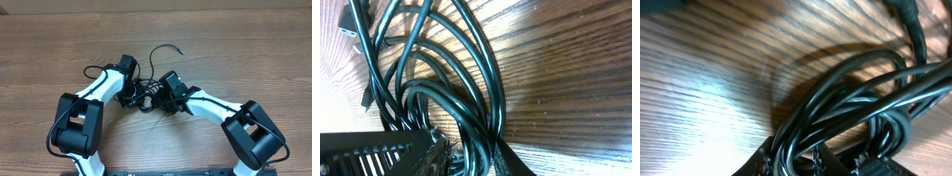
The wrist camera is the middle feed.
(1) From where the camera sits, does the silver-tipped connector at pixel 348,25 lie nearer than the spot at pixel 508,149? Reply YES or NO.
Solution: NO
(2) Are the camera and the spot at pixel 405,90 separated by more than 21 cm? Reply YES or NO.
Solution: NO
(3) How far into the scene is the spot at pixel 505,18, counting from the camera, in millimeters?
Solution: 69 mm
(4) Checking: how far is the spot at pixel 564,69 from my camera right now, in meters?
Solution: 0.064 m
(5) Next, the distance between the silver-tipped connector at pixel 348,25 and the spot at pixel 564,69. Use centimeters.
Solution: 16.7 cm
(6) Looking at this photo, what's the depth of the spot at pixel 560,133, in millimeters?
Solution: 77 mm
